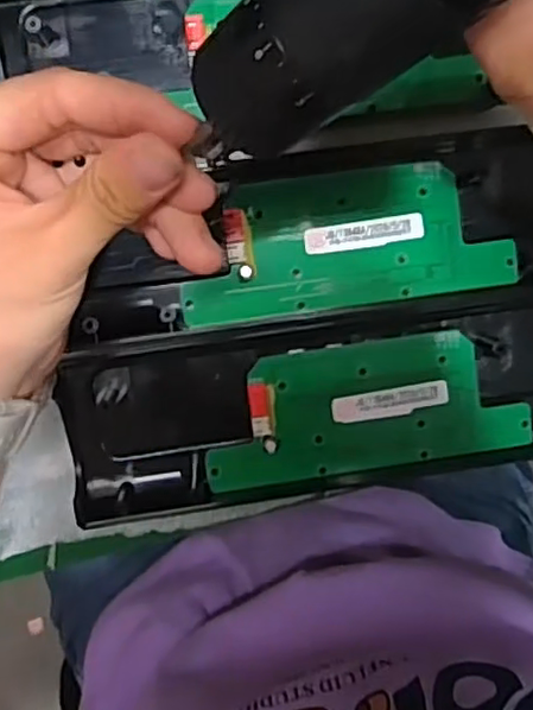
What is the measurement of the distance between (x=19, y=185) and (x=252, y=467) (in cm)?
14.7

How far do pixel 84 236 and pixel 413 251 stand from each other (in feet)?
0.47

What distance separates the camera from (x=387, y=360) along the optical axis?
0.30 m

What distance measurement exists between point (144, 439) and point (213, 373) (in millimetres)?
41

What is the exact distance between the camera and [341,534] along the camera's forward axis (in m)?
0.43

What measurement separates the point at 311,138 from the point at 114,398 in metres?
0.14

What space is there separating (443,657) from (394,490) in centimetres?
19.0

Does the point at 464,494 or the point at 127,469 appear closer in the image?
the point at 127,469

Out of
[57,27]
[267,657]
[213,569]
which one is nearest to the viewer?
[57,27]

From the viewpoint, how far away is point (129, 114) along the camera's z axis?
19.9cm

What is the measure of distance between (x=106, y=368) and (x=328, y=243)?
10.6cm

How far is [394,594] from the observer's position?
1.082 ft

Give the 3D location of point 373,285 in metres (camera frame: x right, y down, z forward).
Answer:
(0.044, -0.029, 0.297)

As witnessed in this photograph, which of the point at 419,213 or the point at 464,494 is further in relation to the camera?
the point at 464,494

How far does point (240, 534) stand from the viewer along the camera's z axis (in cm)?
43.8

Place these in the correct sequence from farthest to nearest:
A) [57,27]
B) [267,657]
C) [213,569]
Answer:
1. [213,569]
2. [267,657]
3. [57,27]

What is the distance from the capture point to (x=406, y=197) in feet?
0.97

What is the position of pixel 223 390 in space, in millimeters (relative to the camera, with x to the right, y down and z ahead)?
(-18, 15, 302)

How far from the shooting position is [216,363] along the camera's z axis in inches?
11.89

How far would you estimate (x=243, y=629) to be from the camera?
356 mm

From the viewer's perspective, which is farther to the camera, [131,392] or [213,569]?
[213,569]

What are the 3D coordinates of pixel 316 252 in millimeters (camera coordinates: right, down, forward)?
(20, -42, 294)

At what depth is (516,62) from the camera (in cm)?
14.4
